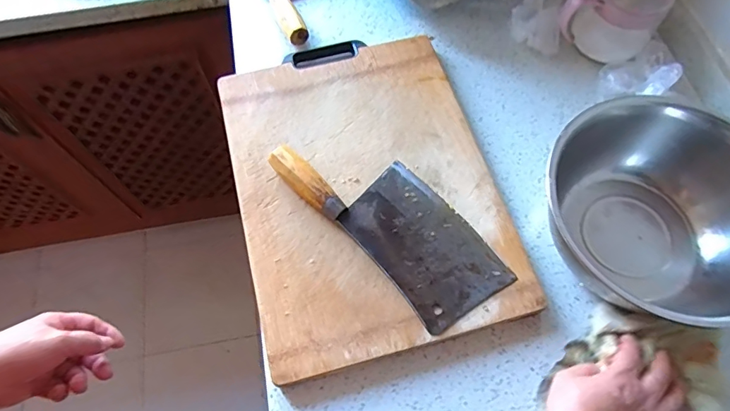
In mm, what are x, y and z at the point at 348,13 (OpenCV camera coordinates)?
(-23, -270, 659)

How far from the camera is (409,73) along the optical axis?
0.59m

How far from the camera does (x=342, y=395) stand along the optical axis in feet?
1.47

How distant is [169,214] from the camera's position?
1.26 meters

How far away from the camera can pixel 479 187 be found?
0.52 m

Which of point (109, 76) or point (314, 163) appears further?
point (109, 76)

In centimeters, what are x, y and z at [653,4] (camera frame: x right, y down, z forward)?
(33.2, -23.1, 53.9)

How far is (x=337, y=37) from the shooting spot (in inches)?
25.33

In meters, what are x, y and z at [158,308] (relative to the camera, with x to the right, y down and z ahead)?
(-0.558, 0.277, 1.263)

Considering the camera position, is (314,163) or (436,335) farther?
(314,163)

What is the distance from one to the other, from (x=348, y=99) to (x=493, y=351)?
0.33 metres

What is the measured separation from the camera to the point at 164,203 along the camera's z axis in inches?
45.93

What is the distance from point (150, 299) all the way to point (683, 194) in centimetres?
123.9

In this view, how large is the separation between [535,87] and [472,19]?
0.448 feet

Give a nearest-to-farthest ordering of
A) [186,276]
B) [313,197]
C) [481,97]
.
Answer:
1. [313,197]
2. [481,97]
3. [186,276]

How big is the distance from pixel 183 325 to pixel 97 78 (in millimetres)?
709

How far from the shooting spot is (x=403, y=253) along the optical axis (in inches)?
18.79

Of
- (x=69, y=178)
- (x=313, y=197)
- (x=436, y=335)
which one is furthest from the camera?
(x=69, y=178)

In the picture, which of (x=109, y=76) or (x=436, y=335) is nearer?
(x=436, y=335)

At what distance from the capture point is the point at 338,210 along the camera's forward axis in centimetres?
48.3

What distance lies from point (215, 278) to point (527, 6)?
1023 mm

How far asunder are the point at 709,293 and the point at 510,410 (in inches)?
8.85

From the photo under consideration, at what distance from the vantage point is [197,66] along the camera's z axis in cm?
80.0
